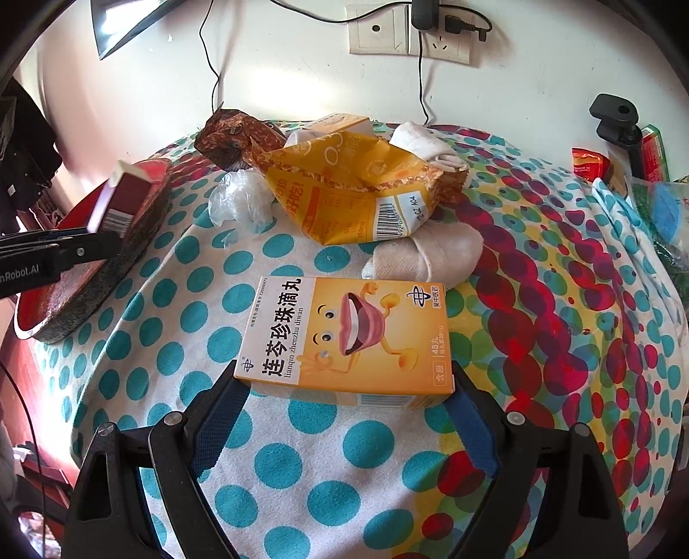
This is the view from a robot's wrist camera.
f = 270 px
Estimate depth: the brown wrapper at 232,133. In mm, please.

Approx. 200 mm.

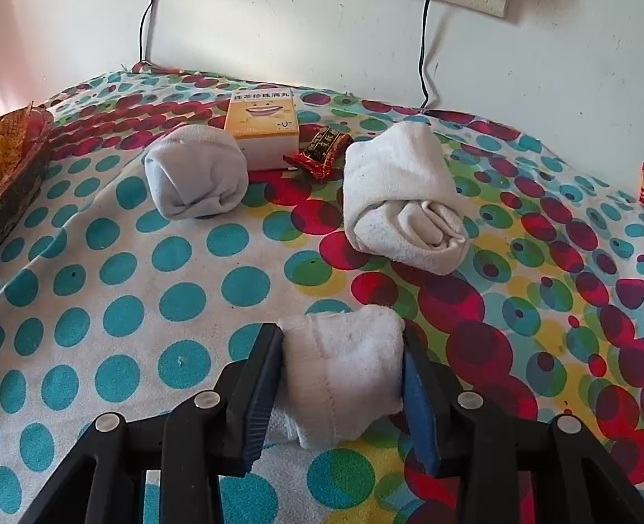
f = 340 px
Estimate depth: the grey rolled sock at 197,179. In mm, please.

Approx. 175 mm.

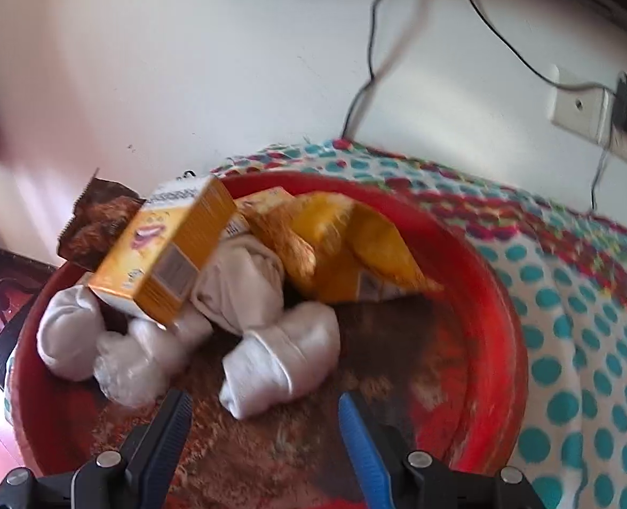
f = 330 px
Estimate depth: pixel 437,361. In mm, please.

Approx. 189 mm.

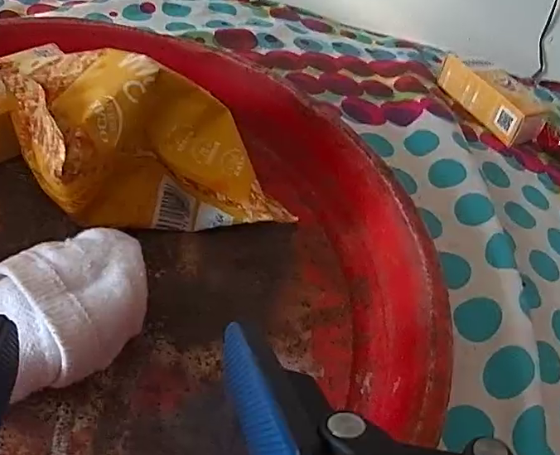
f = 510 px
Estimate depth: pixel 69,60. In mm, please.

Approx. 182 mm.

